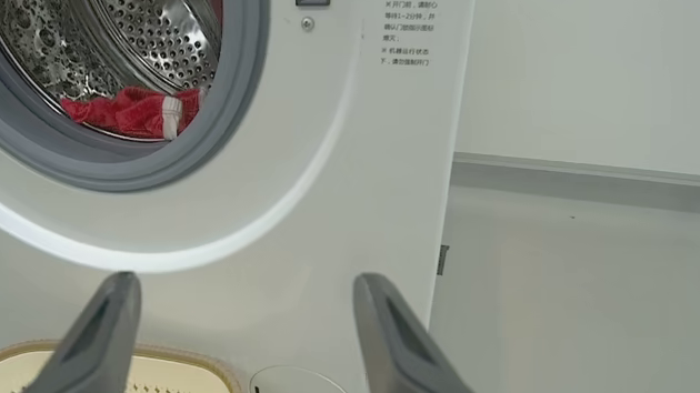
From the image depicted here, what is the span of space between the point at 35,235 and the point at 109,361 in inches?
19.37

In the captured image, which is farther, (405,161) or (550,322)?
(550,322)

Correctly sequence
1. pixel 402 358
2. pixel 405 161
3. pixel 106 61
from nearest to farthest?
pixel 402 358, pixel 405 161, pixel 106 61

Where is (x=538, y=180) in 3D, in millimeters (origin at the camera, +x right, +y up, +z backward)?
(339, 25, -1118)

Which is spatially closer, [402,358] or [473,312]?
[402,358]

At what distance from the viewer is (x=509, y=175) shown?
44.22 inches

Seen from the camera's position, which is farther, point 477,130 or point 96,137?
point 477,130

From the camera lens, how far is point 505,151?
3.366ft

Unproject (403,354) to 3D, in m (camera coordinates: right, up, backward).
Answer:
(0.009, -0.027, -0.094)

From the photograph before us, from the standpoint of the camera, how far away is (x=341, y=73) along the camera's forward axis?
0.390 meters

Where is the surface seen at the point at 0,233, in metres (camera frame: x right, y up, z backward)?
(-0.350, -0.031, -0.487)

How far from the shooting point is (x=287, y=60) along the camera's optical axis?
1.294 ft

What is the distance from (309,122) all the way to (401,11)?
0.097 m

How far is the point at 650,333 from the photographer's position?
0.776 meters

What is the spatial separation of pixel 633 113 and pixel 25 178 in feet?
2.906

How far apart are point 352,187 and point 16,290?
0.396 metres

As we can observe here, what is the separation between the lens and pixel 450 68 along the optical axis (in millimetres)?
364

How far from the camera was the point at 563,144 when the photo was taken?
3.291ft

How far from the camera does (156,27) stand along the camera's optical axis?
792mm

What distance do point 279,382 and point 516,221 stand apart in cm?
62.4

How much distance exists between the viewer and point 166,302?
0.493 metres

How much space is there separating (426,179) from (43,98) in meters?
0.397

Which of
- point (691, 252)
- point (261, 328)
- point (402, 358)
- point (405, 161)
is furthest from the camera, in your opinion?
point (691, 252)
